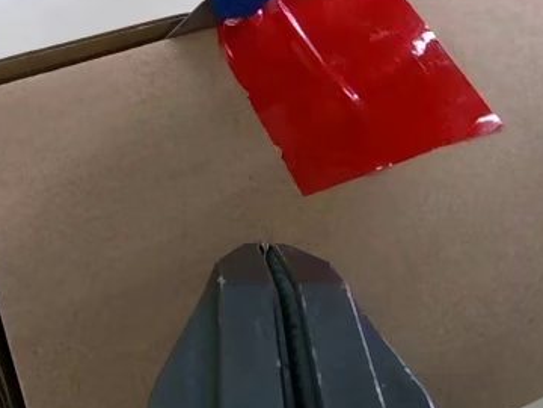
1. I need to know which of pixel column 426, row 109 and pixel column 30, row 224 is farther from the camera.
Pixel column 426, row 109
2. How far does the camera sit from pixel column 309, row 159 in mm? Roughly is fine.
112 millimeters
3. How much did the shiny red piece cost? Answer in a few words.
Can't tell from the photo.
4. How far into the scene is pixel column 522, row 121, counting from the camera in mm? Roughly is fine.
121 millimeters
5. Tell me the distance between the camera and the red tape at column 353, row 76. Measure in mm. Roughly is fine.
121 millimeters
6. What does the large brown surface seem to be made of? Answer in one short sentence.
It seems to be made of cardboard.
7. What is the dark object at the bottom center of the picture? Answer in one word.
Gripper
